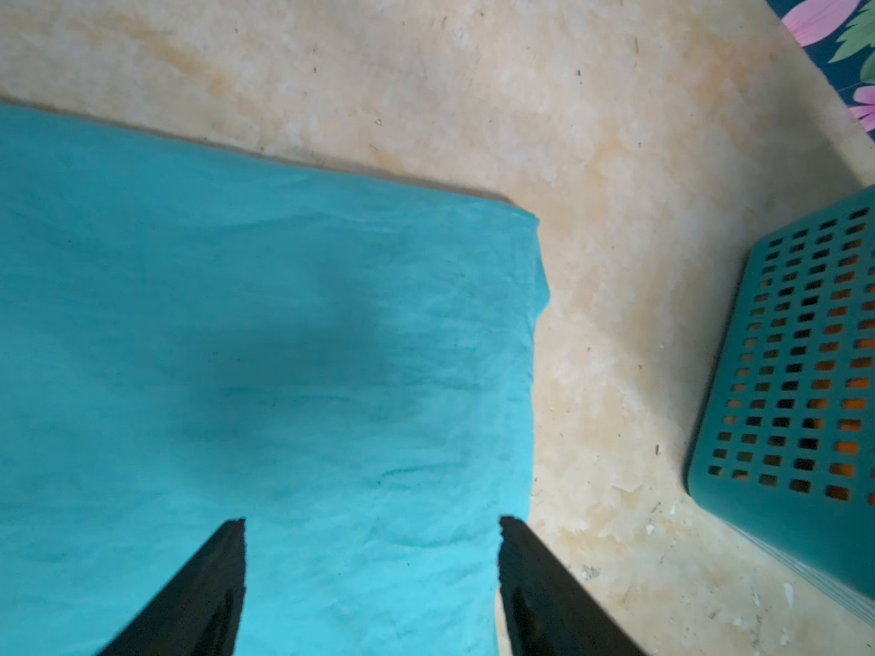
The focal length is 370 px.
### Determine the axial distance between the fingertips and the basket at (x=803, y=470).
8 centimeters

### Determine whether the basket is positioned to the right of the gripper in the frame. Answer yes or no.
yes

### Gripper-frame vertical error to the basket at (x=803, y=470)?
6 centimeters down

